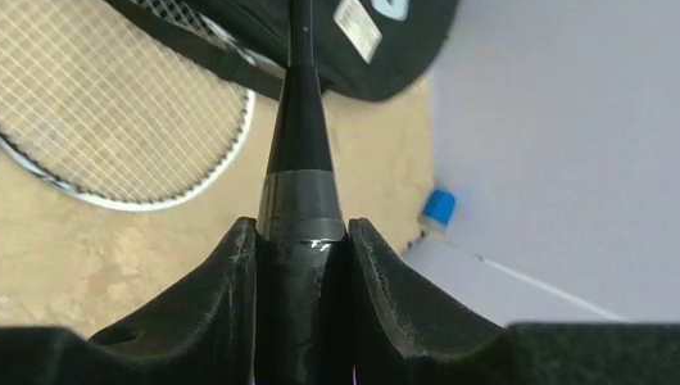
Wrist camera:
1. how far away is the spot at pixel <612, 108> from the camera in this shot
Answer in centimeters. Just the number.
55.0
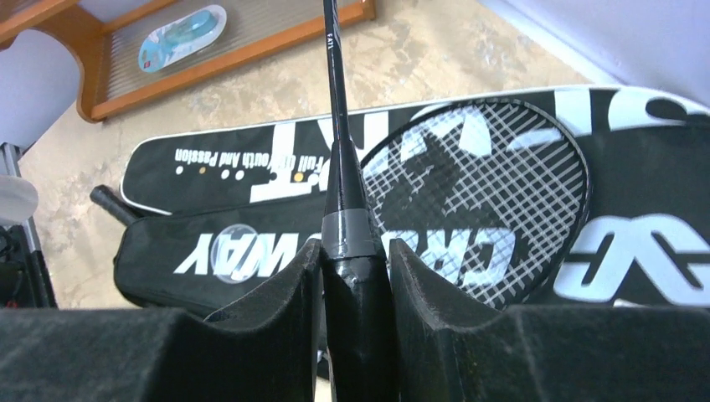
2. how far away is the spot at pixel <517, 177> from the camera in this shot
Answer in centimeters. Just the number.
31.8
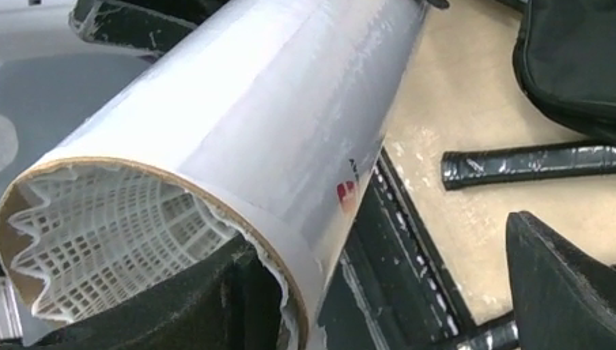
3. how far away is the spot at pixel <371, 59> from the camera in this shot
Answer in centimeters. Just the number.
18.9
